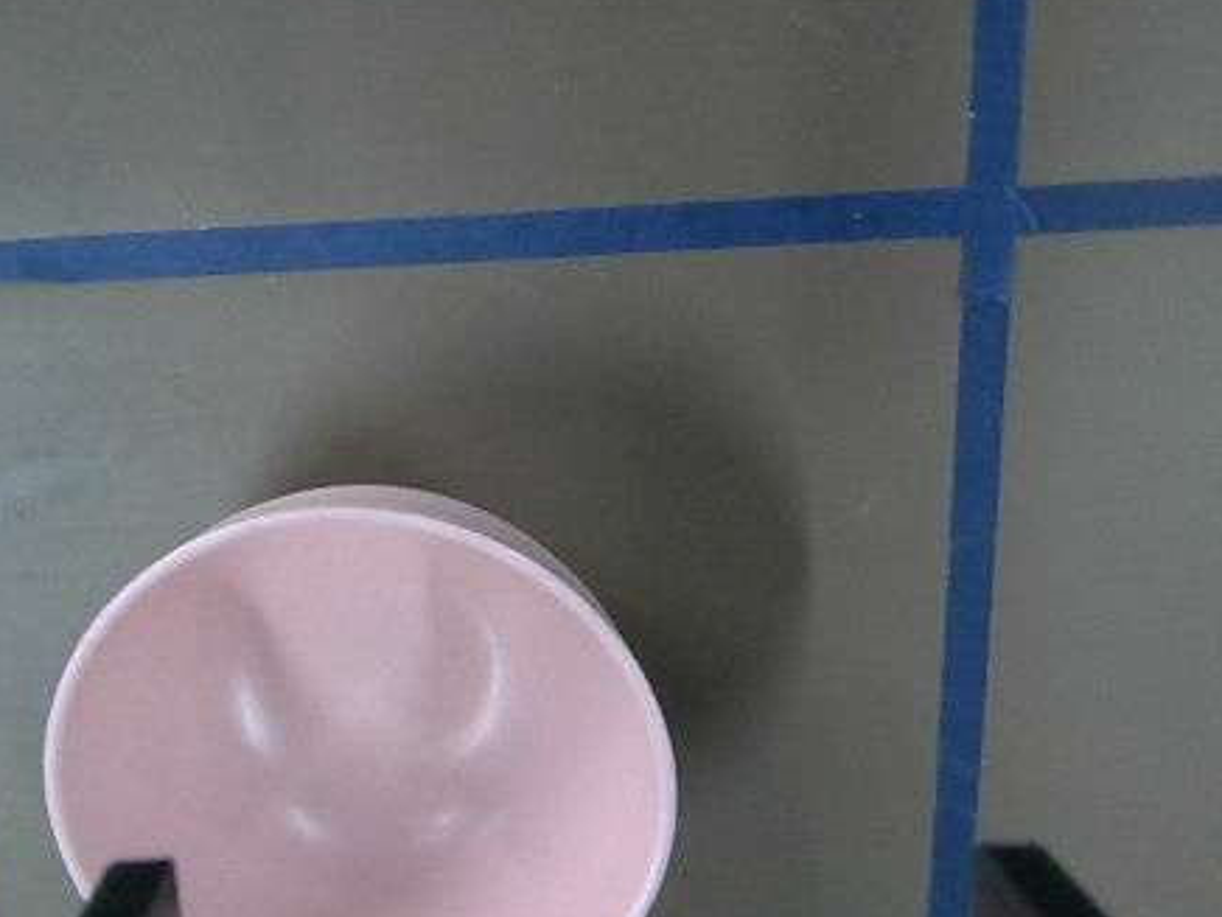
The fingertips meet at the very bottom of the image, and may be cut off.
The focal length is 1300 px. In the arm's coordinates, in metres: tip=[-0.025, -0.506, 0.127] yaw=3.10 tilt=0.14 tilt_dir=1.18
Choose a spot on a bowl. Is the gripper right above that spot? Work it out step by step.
Bowl: at (382, 730)
Spot straight below the gripper: (557, 538)
Offset right in the image ≈ -0.040 m
Offset up in the image ≈ -0.046 m
Image right, in the arm's axes = (cos(yaw), sin(yaw)) = (cos(3.10), sin(3.10)) = (-0.999, 0.042)
Image up, in the arm's axes = (-sin(yaw), cos(yaw)) = (-0.042, -0.999)
Move = offset right × image right + offset up × image up = -0.040 × (-0.999, 0.042) + (-0.046) × (-0.042, -0.999) = (0.042, 0.044) m
Target = tip + move = (-0.025, -0.506) + (0.042, 0.044) = (0.017, -0.462) m
Length of the move = √(0.042² + 0.044²) = 0.061 m
Lined up (within 0.02 m)? 0.061 ≥ 0.02, so no
